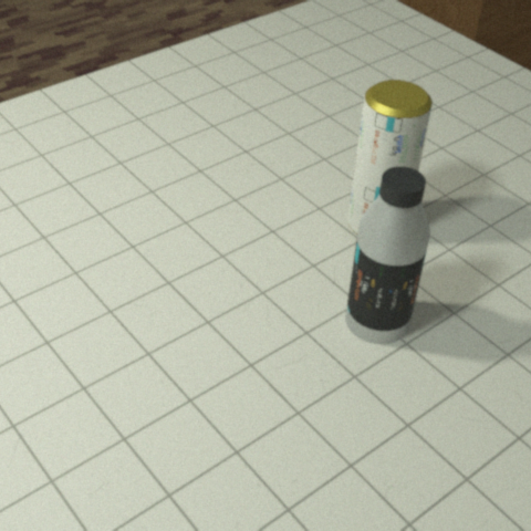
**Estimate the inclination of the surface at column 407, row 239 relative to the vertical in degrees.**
Around 24°

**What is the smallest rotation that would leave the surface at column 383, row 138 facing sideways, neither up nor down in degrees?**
Around 0°

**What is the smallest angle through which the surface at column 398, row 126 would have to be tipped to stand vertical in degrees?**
Around 0°

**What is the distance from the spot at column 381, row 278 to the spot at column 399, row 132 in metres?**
Around 0.125 metres

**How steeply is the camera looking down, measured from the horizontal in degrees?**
Around 43°

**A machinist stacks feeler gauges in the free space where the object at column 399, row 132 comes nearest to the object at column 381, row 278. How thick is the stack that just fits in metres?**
Around 0.065 metres

